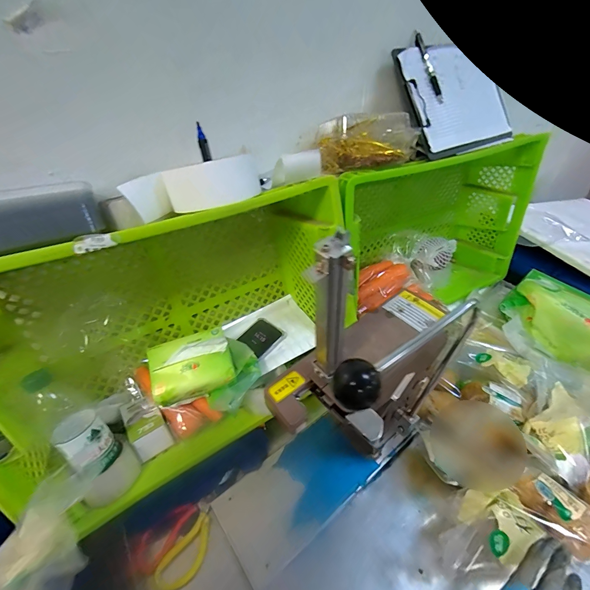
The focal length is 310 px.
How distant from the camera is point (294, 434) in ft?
1.972

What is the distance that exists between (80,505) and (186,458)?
15.0 centimetres

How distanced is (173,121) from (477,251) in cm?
83.6

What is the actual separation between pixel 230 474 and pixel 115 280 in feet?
1.299

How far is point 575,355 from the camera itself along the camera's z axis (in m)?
0.676

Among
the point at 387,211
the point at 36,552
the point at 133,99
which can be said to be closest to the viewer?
the point at 36,552

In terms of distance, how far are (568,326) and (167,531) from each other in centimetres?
86.7

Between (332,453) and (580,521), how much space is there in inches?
14.32

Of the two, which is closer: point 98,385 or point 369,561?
point 369,561

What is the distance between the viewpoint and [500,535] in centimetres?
41.2

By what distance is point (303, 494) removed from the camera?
1.717ft

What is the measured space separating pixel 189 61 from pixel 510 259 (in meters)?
0.890

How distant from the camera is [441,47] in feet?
1.924

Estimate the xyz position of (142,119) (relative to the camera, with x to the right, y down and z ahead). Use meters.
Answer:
(-0.216, -0.248, 0.442)

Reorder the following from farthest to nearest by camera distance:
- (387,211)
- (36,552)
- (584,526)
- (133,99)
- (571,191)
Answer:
(571,191) → (387,211) → (584,526) → (133,99) → (36,552)

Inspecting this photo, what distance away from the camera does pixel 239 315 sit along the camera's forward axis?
68.4 centimetres

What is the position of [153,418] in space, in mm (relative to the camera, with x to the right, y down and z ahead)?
(-240, 210, 530)

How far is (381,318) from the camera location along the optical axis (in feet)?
1.441

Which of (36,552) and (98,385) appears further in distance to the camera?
(98,385)

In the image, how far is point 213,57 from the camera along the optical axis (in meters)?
0.424

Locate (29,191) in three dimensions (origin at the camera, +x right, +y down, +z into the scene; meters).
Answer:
(-0.298, -0.117, 0.350)

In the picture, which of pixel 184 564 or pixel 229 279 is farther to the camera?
pixel 229 279

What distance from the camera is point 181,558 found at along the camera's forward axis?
0.460 meters
